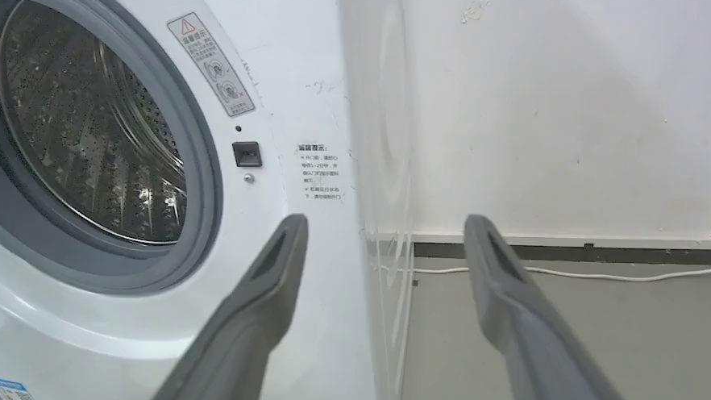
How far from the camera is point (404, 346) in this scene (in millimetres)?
682

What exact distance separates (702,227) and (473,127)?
0.541m

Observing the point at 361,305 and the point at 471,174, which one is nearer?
the point at 361,305

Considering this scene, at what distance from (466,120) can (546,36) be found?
0.205 meters

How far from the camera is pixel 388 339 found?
0.458m

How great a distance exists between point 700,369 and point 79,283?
0.931 m

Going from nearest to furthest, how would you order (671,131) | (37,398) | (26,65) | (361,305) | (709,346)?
(361,305), (26,65), (37,398), (709,346), (671,131)

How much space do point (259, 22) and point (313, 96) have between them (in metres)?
0.059

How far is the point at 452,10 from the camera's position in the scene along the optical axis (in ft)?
2.317

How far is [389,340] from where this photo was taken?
0.476 m

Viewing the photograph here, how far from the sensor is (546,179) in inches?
31.99

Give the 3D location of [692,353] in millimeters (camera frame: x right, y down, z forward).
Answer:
(590, 270, 643)

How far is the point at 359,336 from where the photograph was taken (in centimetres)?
38.2

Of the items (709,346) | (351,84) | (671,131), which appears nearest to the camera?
(351,84)

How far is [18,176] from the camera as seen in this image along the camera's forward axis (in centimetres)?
49.9

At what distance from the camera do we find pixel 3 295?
497 millimetres

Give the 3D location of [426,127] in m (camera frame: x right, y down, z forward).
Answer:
(0.146, -0.152, 0.815)

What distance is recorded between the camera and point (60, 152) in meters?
0.552

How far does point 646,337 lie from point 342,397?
1.989ft

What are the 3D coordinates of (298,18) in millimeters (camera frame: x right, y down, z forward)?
(-37, -119, 261)

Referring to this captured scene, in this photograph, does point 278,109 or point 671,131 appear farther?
point 671,131

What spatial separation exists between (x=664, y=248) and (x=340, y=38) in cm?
90.2

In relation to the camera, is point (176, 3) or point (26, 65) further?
point (26, 65)
